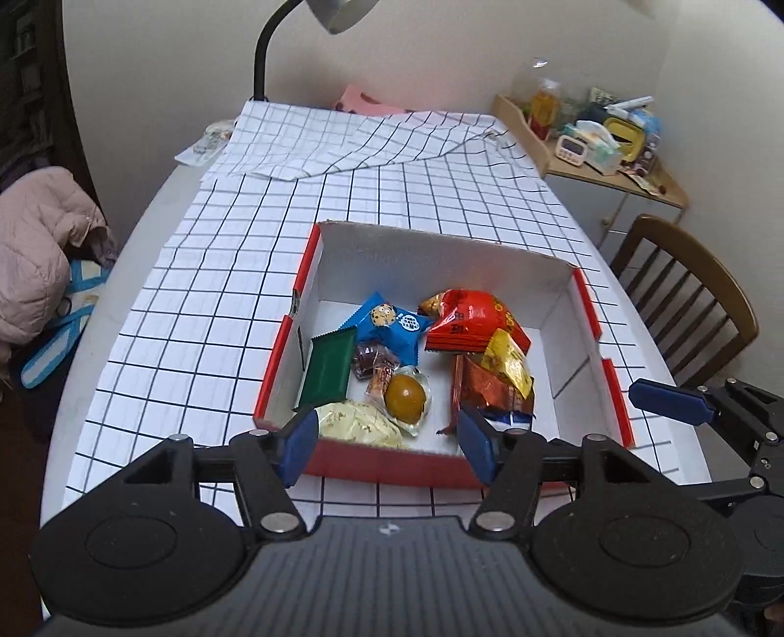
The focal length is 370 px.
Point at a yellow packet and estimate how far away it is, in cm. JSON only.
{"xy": [510, 365], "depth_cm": 32.0}
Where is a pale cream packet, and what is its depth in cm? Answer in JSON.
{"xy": [358, 424], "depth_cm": 27.8}
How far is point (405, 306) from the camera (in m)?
0.414
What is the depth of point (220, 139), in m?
0.667
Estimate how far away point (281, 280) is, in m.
0.432
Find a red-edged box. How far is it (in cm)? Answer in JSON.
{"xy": [586, 306], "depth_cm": 32.2}
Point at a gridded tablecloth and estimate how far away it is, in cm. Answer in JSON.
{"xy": [206, 275], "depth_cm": 42.2}
